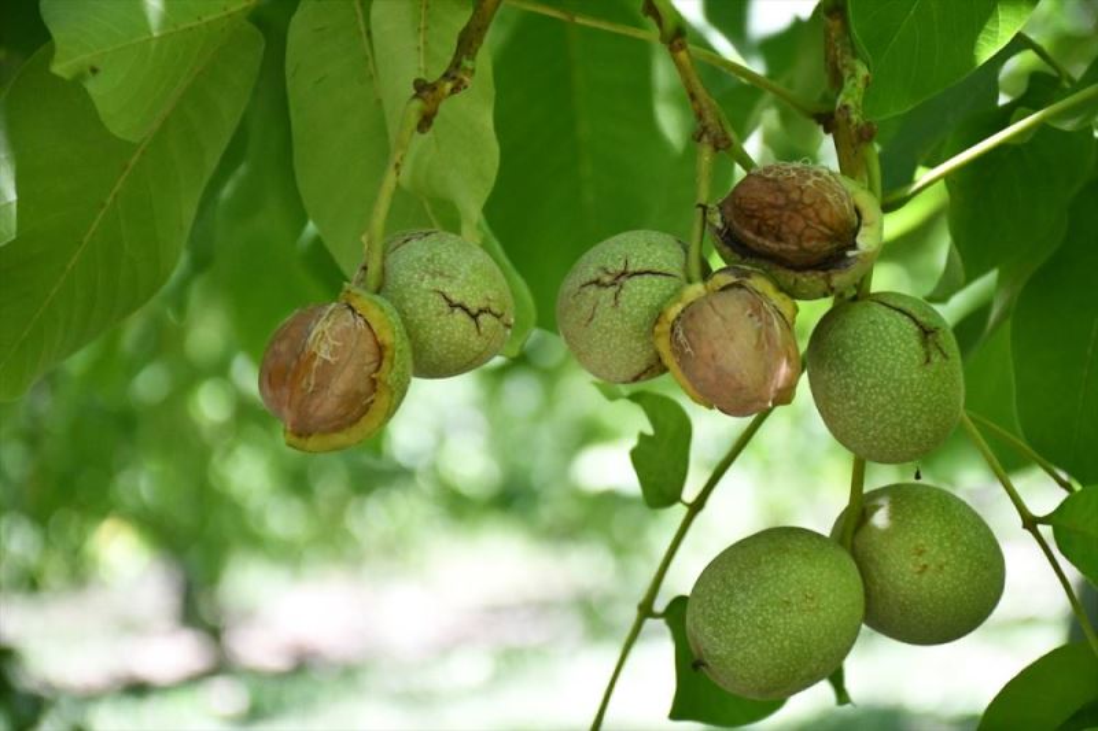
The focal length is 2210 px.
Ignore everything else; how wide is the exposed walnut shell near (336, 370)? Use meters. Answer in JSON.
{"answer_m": 0.036}
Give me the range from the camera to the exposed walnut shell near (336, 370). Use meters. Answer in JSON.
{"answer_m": 0.550}
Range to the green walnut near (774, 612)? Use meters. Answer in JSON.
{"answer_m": 0.601}
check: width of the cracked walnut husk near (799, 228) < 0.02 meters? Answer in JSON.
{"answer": false}
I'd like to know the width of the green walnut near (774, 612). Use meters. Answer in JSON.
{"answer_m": 0.044}
